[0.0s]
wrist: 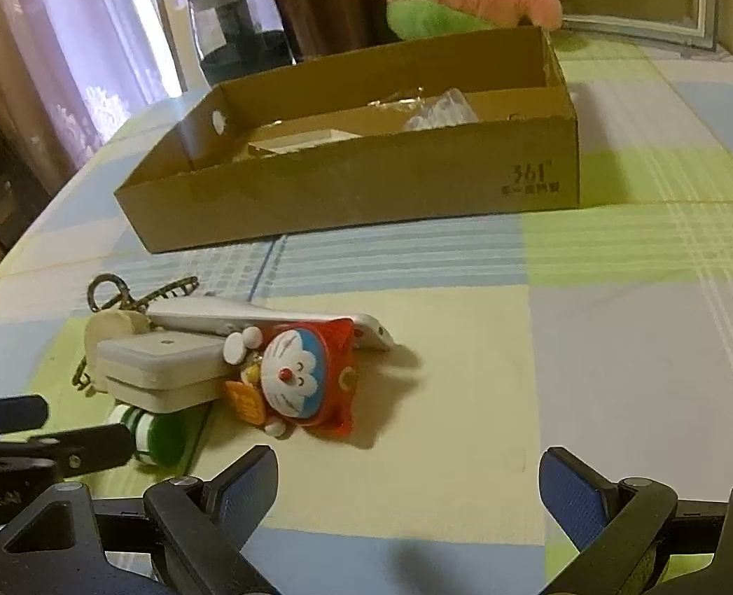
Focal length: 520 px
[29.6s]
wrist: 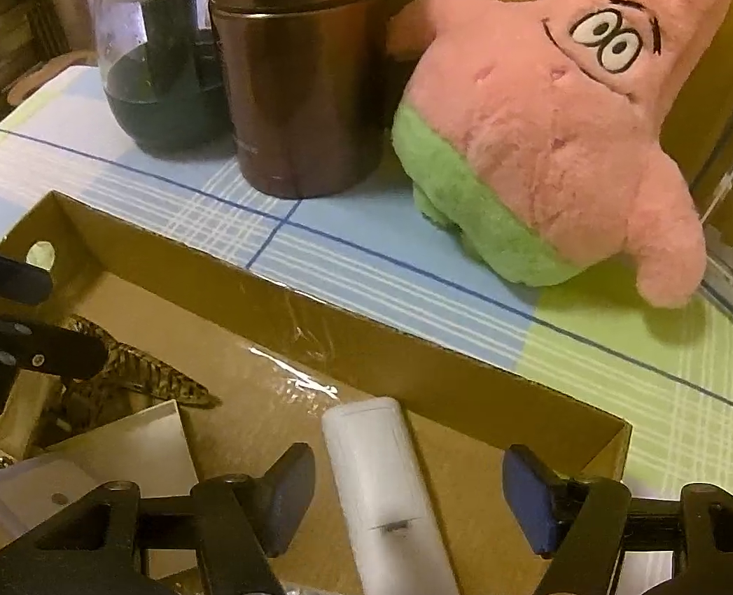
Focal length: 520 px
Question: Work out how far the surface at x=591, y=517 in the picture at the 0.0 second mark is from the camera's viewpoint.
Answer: About 9.2 centimetres.

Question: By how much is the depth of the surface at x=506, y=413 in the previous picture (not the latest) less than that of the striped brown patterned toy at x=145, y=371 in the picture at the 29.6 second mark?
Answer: 3.5 centimetres.

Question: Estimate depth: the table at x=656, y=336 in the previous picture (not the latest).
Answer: About 22.8 centimetres.

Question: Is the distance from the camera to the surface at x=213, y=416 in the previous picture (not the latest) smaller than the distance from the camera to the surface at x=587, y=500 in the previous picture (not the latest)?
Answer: No.

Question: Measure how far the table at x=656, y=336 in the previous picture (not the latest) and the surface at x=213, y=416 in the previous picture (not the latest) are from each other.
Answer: About 23.1 centimetres.

